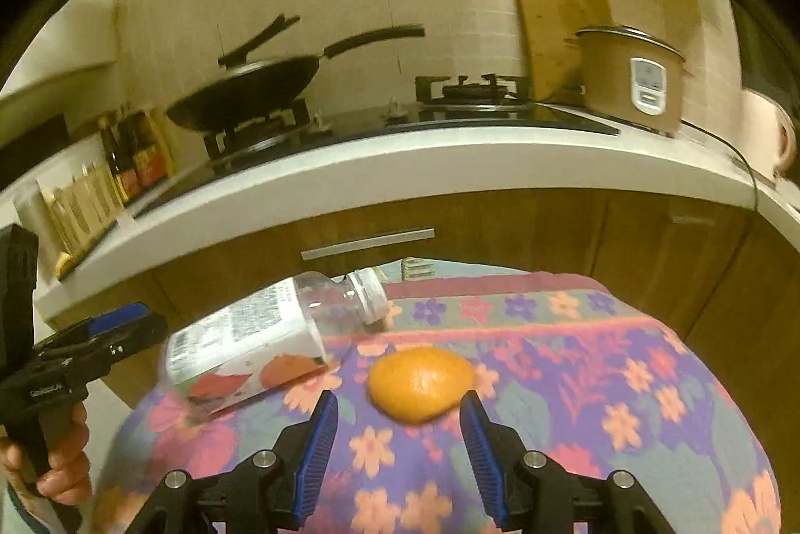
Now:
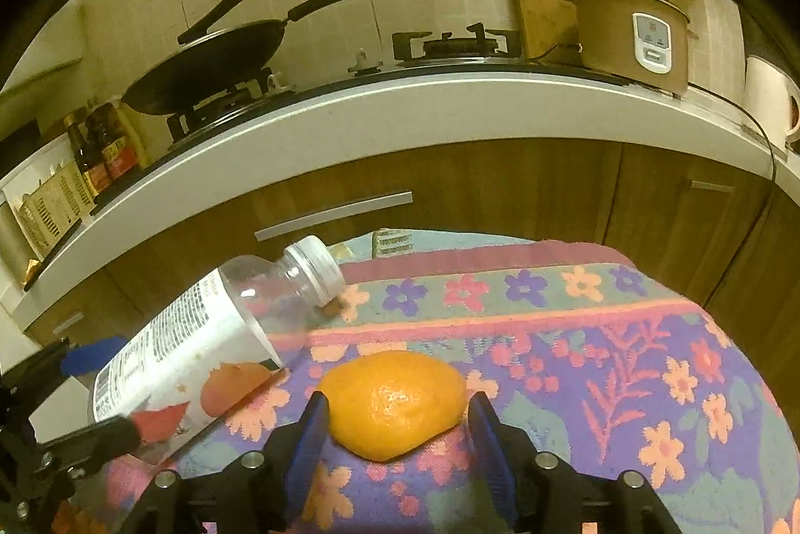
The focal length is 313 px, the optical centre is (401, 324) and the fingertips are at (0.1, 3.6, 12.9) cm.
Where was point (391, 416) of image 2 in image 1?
[424, 388]
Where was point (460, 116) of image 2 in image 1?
[475, 169]
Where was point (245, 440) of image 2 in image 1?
[291, 410]
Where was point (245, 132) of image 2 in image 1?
[292, 169]
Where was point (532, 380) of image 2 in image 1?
[522, 371]
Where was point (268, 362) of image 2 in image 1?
[318, 358]
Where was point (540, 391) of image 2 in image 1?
[528, 379]
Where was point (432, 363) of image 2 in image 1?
[451, 356]
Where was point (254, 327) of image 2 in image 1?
[312, 330]
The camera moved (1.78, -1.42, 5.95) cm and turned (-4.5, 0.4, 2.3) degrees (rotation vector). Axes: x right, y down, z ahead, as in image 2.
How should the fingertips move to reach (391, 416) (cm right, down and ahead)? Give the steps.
Same point in image 1: (424, 388)
Lens distortion: small
With the camera's turn undone = (424, 388) rotated by (4.5, -0.4, -2.3) degrees = (424, 362)
Shift in y = 362 - 416 = -54 px
Pixels from centre = 362 - 324 = 38 px
Depth = (focal length · move down - pixels from centre · move ahead) / shift = (313 · (-1.42) - 38 · 5.95) / (-54) = (-444.46 - 226.1) / (-54) = -670.56 / (-54) = 12.4 cm
Right of the camera = (x - centre x) · depth / focal length = (391 - 401) · 12.4 / 313 = -0.4 cm
Down from the camera = (y - centre y) · depth / focal length = (416 - 324) · 12.4 / 313 = 3.6 cm
Offset = (right, down, depth) - fingertips = (-0.4, 3.6, 12.4) - (0.1, 3.6, 12.9) = (-0.5, 0.0, -0.5) cm
Between the fingers? yes
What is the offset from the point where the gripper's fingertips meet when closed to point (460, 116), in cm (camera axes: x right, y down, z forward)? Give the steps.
Same point in image 1: (475, 169)
Lens distortion: too large to triangulate
Estimated depth ≈ 19.2 cm
Right of the camera ≈ 4.4 cm
Down from the camera ≈ -15.5 cm
Offset = (right, down, depth) - fingertips = (4.4, -15.5, 19.2) - (0.1, 3.6, 12.9) = (4.3, -19.1, 6.3) cm
Between the fingers? no
